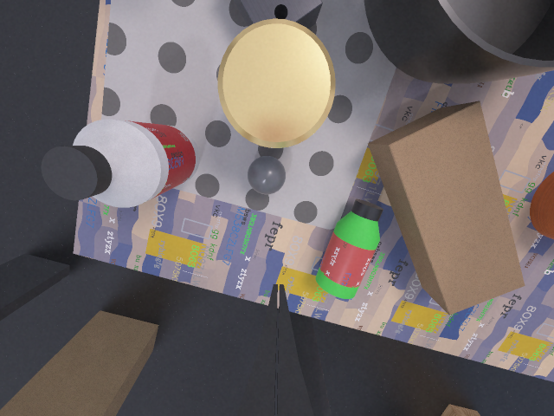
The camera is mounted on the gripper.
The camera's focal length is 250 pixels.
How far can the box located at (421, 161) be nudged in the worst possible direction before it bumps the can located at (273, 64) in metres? 0.069
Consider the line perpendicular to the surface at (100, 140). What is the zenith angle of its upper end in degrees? 56
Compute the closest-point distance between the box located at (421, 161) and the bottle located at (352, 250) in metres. 0.017
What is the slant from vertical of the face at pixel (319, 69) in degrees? 90
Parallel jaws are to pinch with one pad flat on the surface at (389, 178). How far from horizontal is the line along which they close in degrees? 0
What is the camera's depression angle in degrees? 74
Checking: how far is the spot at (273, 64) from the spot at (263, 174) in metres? 0.104
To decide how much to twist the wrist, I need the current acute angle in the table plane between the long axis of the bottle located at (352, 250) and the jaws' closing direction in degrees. 74
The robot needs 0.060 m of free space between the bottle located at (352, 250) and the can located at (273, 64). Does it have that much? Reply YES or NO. YES.
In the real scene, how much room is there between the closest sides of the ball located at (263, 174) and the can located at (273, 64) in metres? 0.012
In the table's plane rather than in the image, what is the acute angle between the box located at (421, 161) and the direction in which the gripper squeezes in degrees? 63
